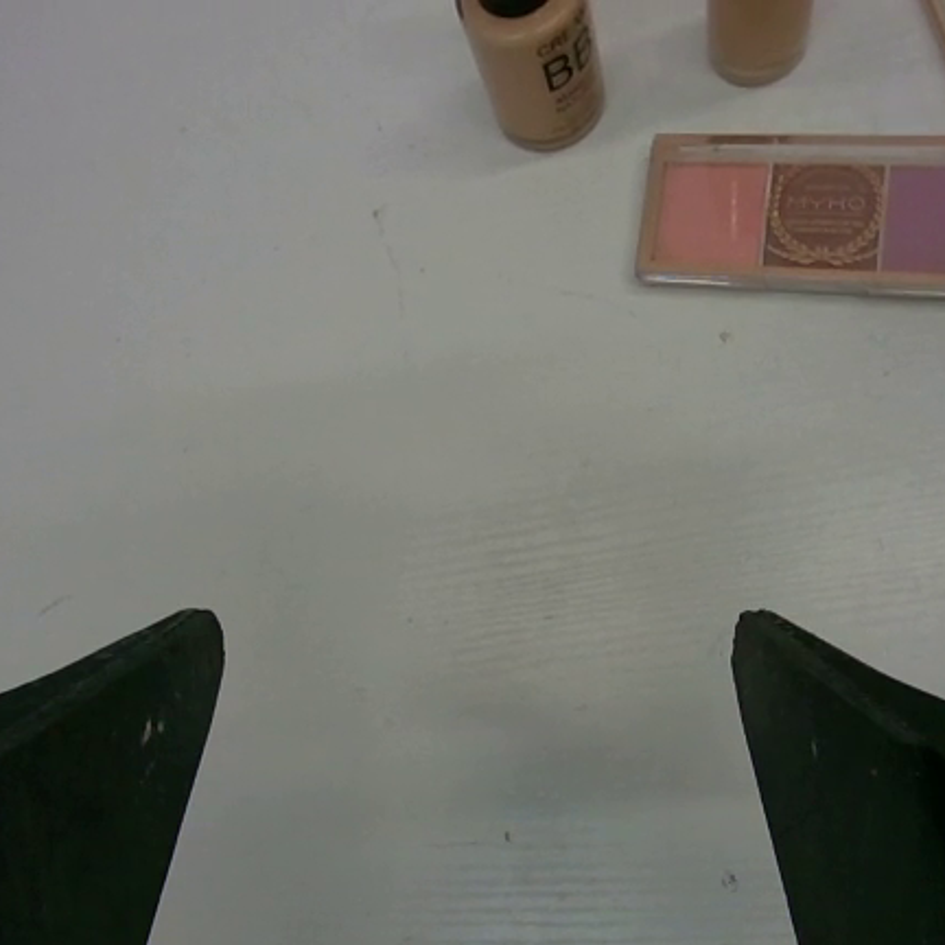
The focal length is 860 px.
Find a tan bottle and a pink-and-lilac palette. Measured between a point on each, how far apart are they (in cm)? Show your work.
Tan bottle: at (537, 68), depth ≈ 24.0 cm
Pink-and-lilac palette: at (830, 217), depth ≈ 24.7 cm
Offset across the image ≈ 9.4 cm
Depth offset = 24.7 - 24.0 = 0.7 cm
Distance = √(offset across the image² + depth offset²) = √(9.4² + 0.7²) = 9.4 cm
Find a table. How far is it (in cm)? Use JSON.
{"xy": [237, 440], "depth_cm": 28.5}
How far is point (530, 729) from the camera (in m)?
0.246
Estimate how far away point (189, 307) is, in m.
0.299
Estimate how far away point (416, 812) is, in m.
0.249
